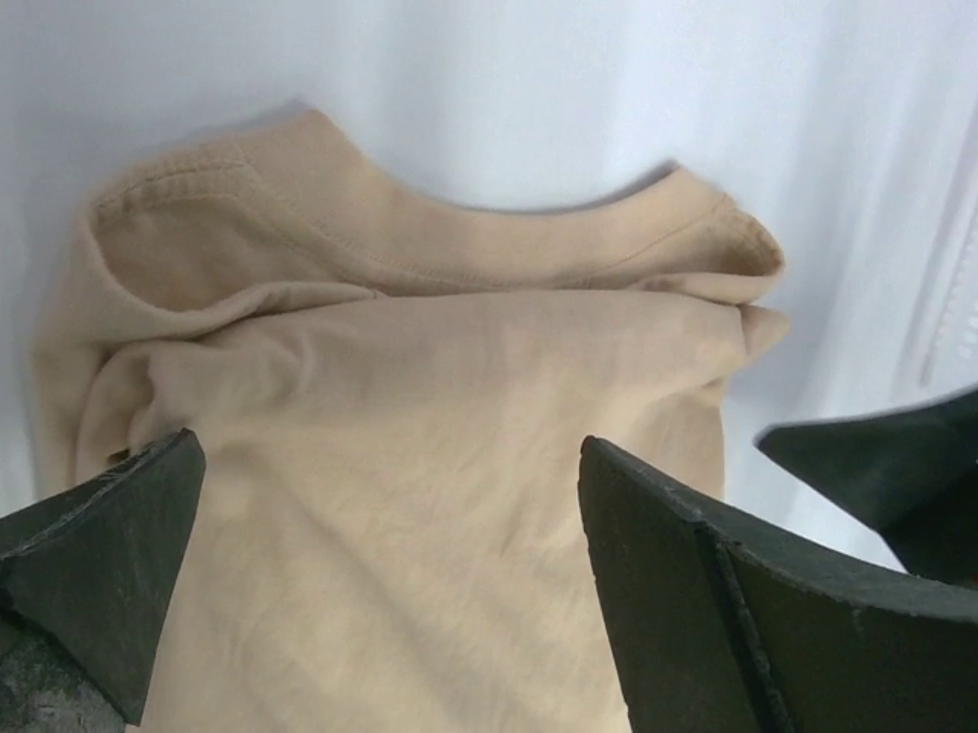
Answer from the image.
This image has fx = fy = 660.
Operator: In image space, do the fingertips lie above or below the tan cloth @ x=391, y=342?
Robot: below
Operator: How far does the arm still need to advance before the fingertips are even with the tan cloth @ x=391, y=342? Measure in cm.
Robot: 3.5
